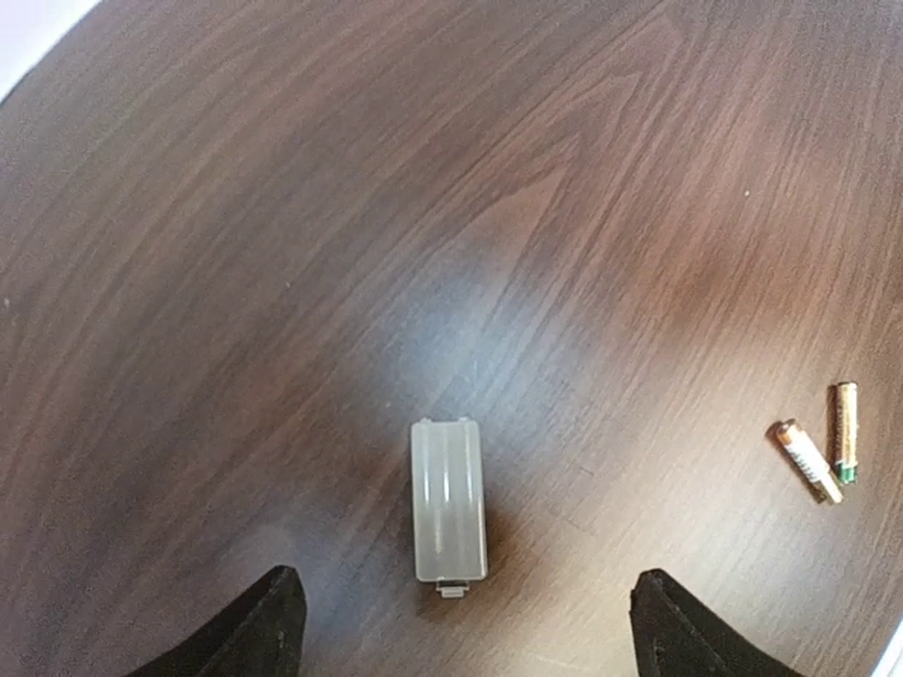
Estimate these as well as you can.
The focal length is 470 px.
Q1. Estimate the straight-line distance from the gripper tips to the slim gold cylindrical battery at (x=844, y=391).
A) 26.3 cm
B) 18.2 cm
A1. B

